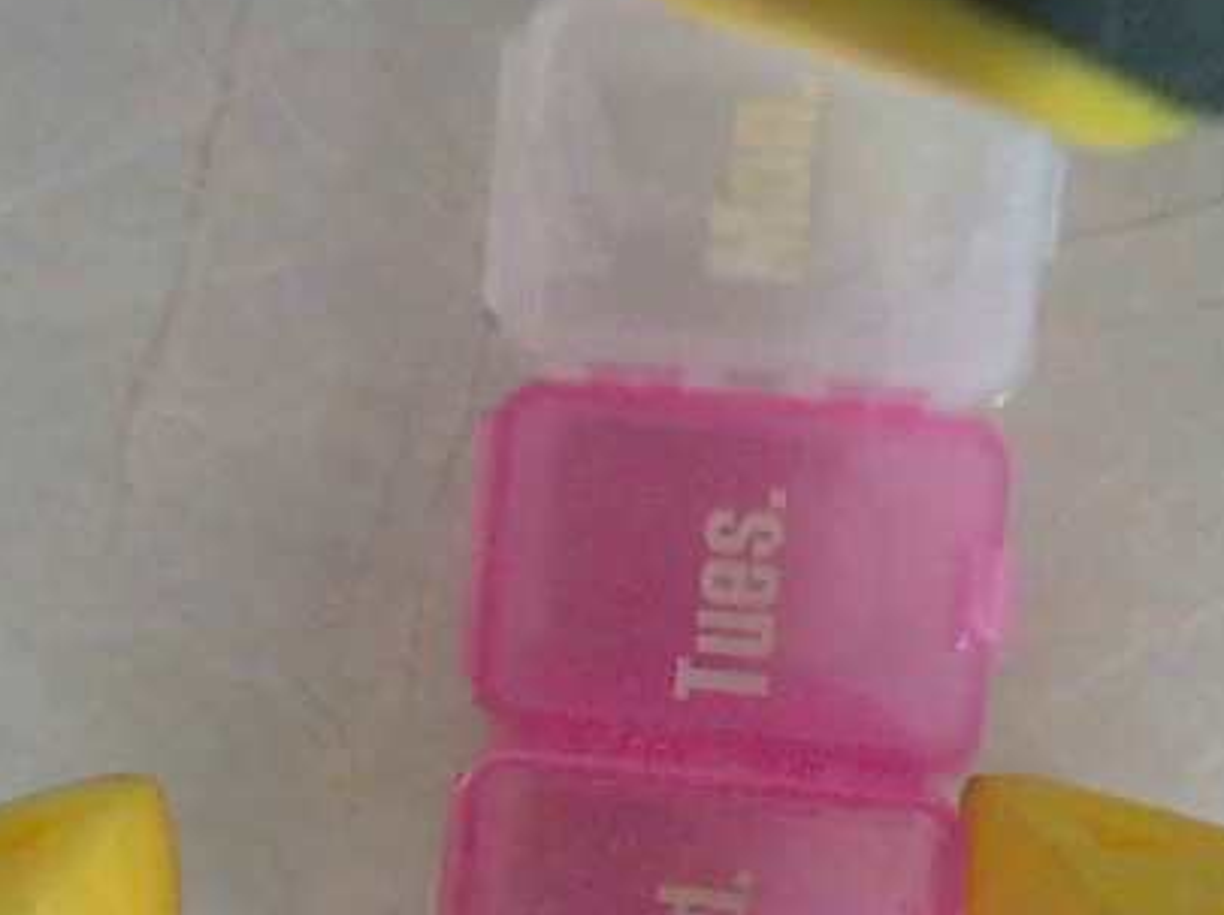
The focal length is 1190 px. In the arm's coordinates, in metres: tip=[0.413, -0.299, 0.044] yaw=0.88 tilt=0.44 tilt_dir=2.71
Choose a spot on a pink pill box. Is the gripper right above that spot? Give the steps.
Pink pill box: at (732, 602)
Going straight down, the gripper lands at: (561, 837)
Gap right in the picture ≈ 0.014 m
Gap up in the picture ≈ 0.019 m
Picture right, in the arm's axes = (cos(yaw), sin(yaw)) = (cos(0.88), sin(0.88)) = (0.637, 0.771)
Picture up, in the arm's axes = (-sin(yaw), cos(yaw)) = (-0.771, 0.637)
Move = gap right × picture right + gap up × picture up = 0.014 × (0.637, 0.771) + 0.019 × (-0.771, 0.637) = (-0.006, 0.023) m
Target = tip + move = (0.413, -0.299) + (-0.006, 0.023) = (0.407, -0.276) m
Distance to move = √((-0.006)² + 0.023²) = 0.024 m
Lined up (within 0.02 m)? 0.024 ≥ 0.02, so no
